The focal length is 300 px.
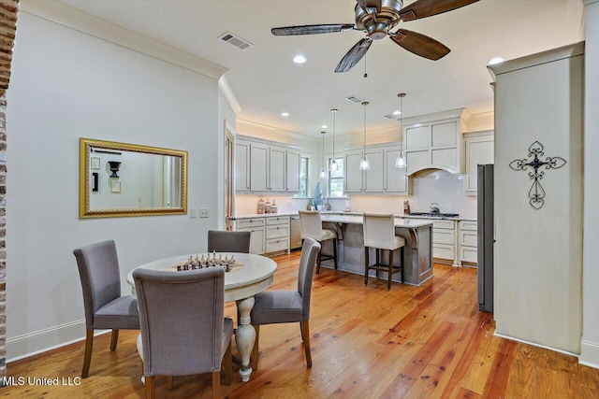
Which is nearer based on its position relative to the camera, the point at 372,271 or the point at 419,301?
the point at 419,301

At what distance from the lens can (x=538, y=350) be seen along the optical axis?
2410 millimetres

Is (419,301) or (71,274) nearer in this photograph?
(71,274)

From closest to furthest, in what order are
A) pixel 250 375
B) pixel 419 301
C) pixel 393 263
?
1. pixel 250 375
2. pixel 419 301
3. pixel 393 263

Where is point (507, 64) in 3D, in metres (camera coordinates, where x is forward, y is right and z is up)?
(2.56, 1.80, 1.17)

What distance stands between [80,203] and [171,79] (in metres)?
1.55

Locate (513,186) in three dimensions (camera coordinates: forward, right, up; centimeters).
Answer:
(259, 187, 11)

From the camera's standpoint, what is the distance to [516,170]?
8.43 ft

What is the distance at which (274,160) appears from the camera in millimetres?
6508

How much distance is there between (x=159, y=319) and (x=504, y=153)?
2947mm

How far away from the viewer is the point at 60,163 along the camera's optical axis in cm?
250

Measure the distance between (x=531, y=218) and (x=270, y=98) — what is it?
12.2ft

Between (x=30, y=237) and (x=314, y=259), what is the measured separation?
226 cm

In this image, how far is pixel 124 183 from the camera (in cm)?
288

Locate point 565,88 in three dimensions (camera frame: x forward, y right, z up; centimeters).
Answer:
(233, 210, 88)

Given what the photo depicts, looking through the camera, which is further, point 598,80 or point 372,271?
point 372,271

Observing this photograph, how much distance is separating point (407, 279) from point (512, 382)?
7.34ft

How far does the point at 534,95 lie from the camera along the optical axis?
246cm

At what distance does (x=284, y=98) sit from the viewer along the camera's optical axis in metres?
4.70

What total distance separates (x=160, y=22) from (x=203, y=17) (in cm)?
43

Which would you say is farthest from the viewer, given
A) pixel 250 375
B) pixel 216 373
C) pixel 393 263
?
pixel 393 263

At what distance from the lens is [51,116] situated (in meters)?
2.45

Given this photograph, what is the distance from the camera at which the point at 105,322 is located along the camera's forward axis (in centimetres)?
201
